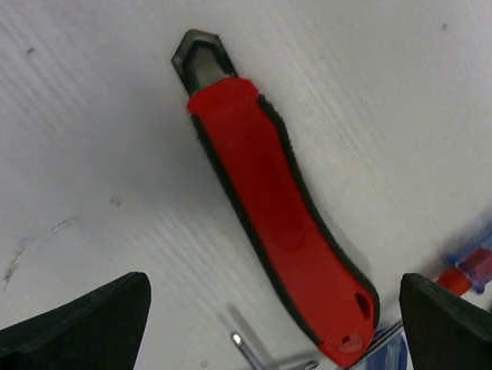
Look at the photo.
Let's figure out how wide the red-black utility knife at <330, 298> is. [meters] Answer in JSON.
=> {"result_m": 0.029}
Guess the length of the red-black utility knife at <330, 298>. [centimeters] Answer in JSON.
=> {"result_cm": 15.7}
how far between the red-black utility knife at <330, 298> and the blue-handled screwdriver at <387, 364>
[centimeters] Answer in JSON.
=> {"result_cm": 6.0}
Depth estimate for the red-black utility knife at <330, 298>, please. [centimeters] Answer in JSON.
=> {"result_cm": 19.2}
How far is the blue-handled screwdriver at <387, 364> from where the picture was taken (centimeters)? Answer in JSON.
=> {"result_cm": 22.3}
